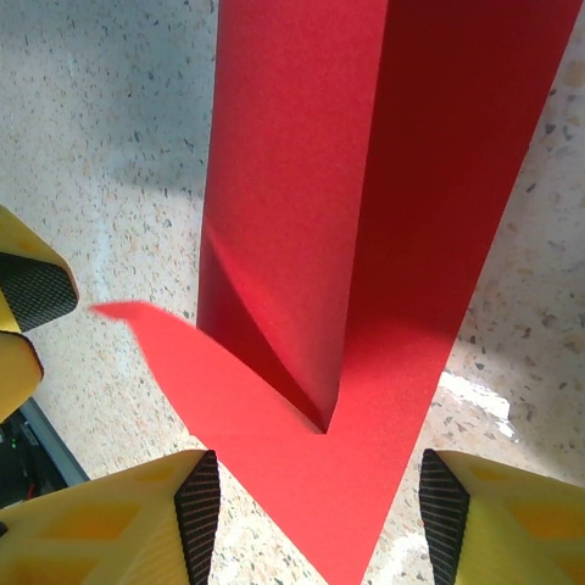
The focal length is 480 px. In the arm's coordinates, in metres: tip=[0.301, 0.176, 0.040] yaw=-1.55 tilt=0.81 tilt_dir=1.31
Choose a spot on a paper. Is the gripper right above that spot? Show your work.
Paper: pixel (408, 183)
Going straight down, the gripper lands at: (415, 414)
Error right in the image ≈ -0.001 m
Error up in the image ≈ 0.055 m
Image right, in the arm's axes = (cos(yaw), sin(yaw)) = (cos(-1.55), sin(-1.55)) = (0.021, -1.000)
Image up, in the arm's axes = (-sin(yaw), cos(yaw)) = (1.000, 0.021)
Move = error right × image right + error up × image up = -0.001 × (0.021, -1.000) + 0.055 × (1.000, 0.021) = (0.055, 0.002) m
Target = tip + move = (0.301, 0.176) + (0.055, 0.002) = (0.356, 0.178) m
Distance to move = √(0.055² + 0.002²) = 0.055 m
Lined up (within 0.02 m)? 0.055 ≥ 0.02, so no
